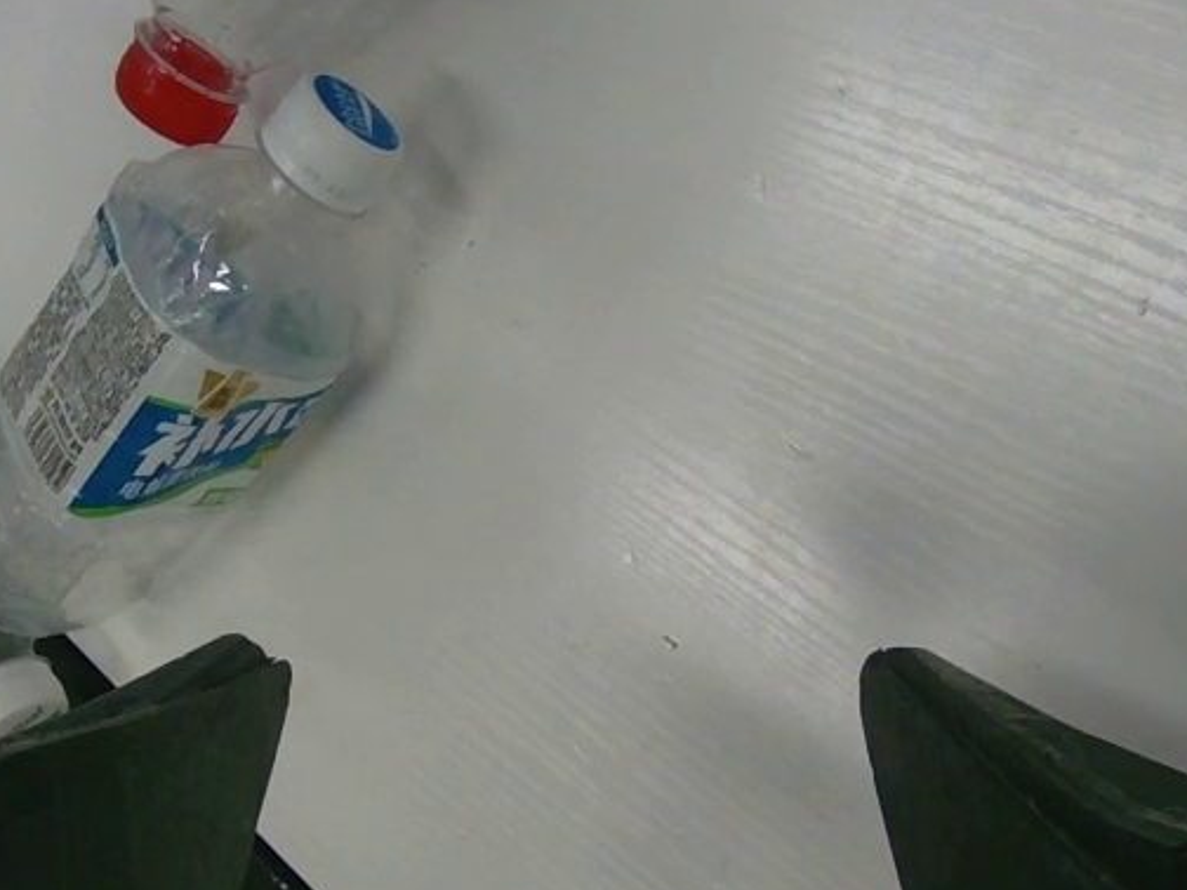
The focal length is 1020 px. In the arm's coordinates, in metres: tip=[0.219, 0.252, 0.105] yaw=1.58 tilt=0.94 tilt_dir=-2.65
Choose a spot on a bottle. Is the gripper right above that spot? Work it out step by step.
Bottle: pixel (180, 354)
Where the gripper would land: (802, 590)
Gap right in the picture ≈ -0.140 m
Gap up in the picture ≈ 0.053 m
Picture right, in the arm's axes = (cos(yaw), sin(yaw)) = (cos(1.58), sin(1.58)) = (-0.009, 1.000)
Picture up, in the arm's axes = (-sin(yaw), cos(yaw)) = (-1.000, -0.009)
Move = gap right * picture right + gap up * picture up = -0.140 * (-0.009, 1.000) + 0.053 * (-1.000, -0.009) = (-0.052, -0.140) m
New position = tip + move = (0.219, 0.252) + (-0.052, -0.140) = (0.167, 0.112) m
Length of the move = sqrt((-0.052)^2 + (-0.140)^2) = 0.149 m
Lined up (within 0.02 m)? 0.149 >= 0.02, so no
